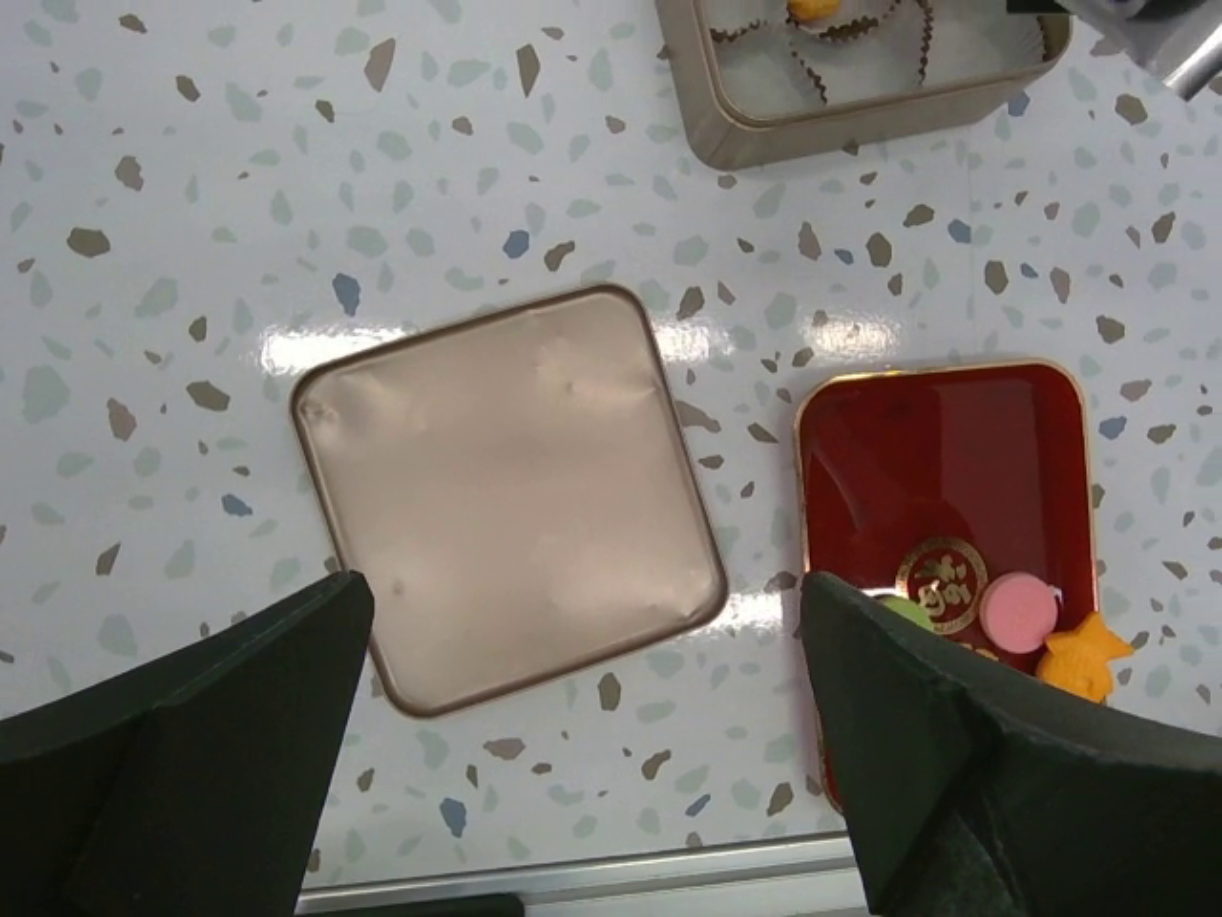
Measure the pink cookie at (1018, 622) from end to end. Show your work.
True size ≈ 4.5 cm
Opposite edges: (1018, 574), (1018, 654)
Size in the image = 654 - 574 = 80 px
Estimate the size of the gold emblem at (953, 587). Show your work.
True size ≈ 5.1 cm
Opposite edges: (916, 549), (977, 612)
Size in the image = sqrt((977 - 916)^2 + (612 - 549)^2) = 88 px
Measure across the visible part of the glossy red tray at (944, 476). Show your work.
True size ≈ 15.8 cm
Opposite edges: (805, 533), (1088, 512)
Size in the image = sqrt((1088 - 805)^2 + (533 - 512)^2) = 284 px
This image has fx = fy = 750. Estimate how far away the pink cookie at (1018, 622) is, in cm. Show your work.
Distance = focal length * true size / size in the image = 750 * 4.5 / 80 = 42.2 cm
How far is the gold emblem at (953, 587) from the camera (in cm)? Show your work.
Distance = focal length * true size / size in the image = 750 * 5.1 / 88 = 43.5 cm
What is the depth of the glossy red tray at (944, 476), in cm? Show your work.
Distance = focal length * true size / size in the image = 750 * 15.8 / 284 = 41.7 cm
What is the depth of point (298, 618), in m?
0.115
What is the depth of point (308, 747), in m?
0.117
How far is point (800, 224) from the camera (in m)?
0.402
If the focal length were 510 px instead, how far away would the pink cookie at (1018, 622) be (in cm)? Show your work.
Distance = focal length * true size / size in the image = 510 * 4.5 / 80 = 28.7 cm
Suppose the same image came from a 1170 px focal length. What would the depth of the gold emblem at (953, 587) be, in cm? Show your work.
Distance = focal length * true size / size in the image = 1170 * 5.1 / 88 = 67.8 cm
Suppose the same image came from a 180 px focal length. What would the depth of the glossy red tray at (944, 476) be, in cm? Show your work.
Distance = focal length * true size / size in the image = 180 * 15.8 / 284 = 10.0 cm
